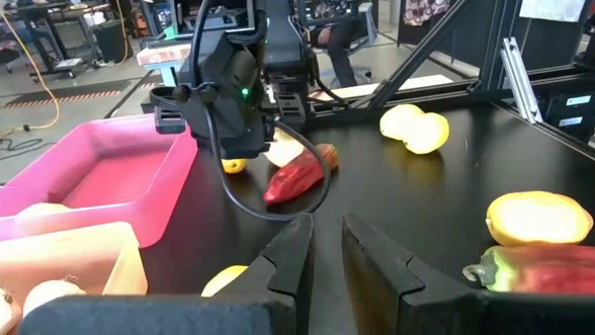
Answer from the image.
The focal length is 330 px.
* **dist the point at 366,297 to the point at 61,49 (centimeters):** 607.4
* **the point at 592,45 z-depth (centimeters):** 61.0
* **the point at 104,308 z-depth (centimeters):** 3.5
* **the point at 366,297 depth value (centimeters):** 7.7
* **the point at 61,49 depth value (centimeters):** 476.8
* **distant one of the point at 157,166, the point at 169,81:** point at 169,81
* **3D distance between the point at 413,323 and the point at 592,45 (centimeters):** 81.3
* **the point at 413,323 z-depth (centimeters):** 5.4
